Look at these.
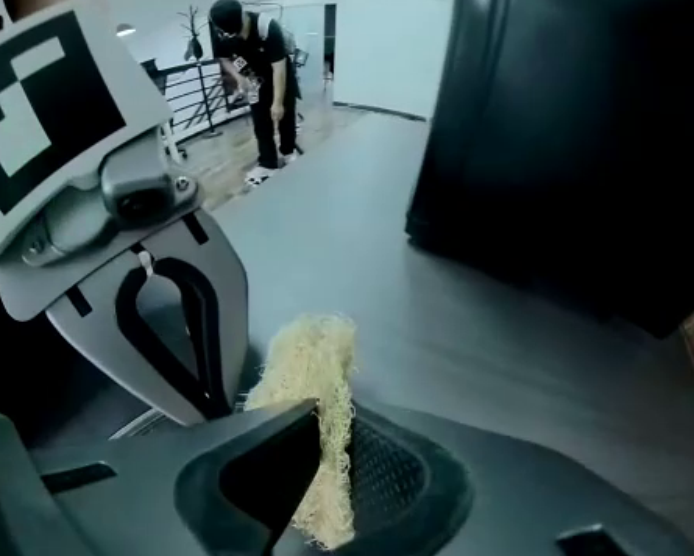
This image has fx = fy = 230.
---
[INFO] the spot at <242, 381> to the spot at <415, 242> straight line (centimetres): 22.8
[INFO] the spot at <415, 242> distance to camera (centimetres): 27.1
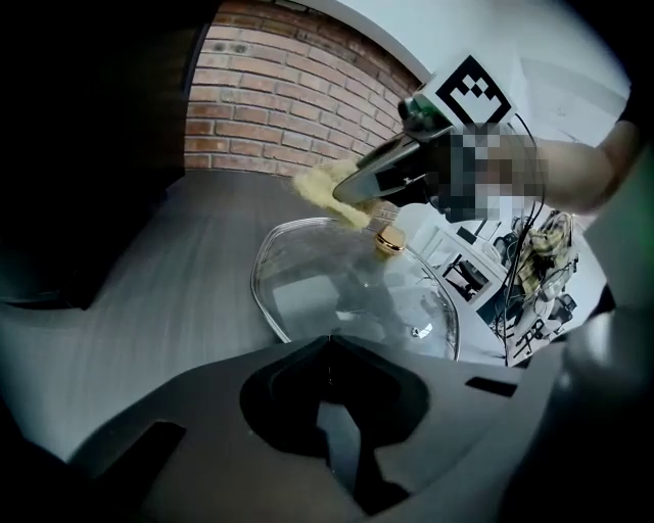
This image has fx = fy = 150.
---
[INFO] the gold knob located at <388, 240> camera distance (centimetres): 15.9
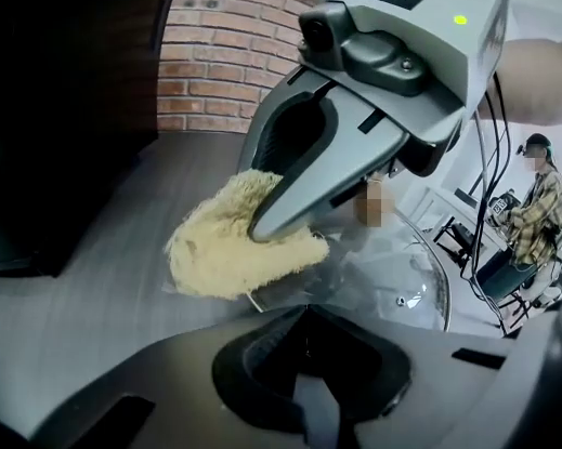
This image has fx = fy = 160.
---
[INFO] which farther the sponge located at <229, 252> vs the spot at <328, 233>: spot at <328, 233>
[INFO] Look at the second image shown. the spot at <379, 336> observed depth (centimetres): 14.2
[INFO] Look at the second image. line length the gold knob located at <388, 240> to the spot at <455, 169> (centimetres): 9.3
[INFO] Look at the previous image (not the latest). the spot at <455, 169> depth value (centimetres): 9.5
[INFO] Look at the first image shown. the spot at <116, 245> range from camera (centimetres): 7.4
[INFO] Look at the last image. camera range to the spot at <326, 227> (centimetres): 21.7
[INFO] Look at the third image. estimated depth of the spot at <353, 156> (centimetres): 8.1
